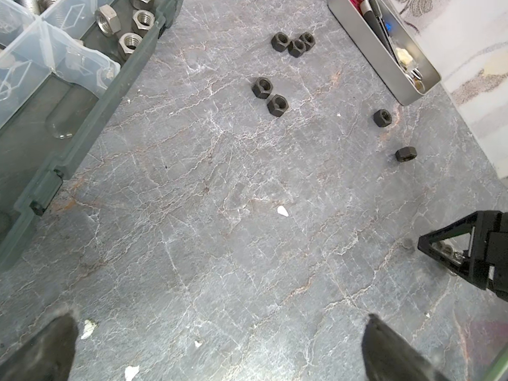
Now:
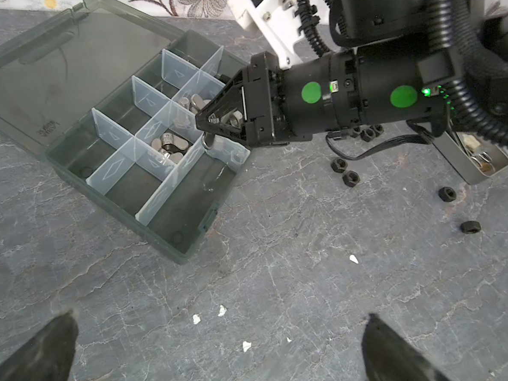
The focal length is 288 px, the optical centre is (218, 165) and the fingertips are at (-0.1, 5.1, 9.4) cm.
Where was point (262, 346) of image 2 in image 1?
[157, 365]
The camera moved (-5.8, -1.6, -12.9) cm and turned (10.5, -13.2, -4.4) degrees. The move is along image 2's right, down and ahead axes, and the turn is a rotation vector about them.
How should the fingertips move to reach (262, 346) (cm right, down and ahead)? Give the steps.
Match in image 1: (157, 365)
Lens distortion: small
With the camera's turn undone = (157, 365) rotated by (-10.5, 13.2, 4.4) degrees = (201, 444)
Disparity in y = 444 - 346 = 98 px
Pixels from centre = 444 - 165 = 279 px
Depth = (focal length * move down - pixels from centre * move ahead) / disparity = (288 * (-1.6) - 279 * (-12.9)) / 98 = (-460.8 - (-3599.1)) / 98 = 3138.3 / 98 = 32.0 cm
Right of the camera ~ 4.9 cm
Down from the camera ~ 18.8 cm
From the fingertips = (right, down, depth) - fingertips = (4.9, 18.8, 32.0) - (-0.1, 5.1, 9.4) = (5.0, 13.7, 22.6) cm
Between the fingers? no
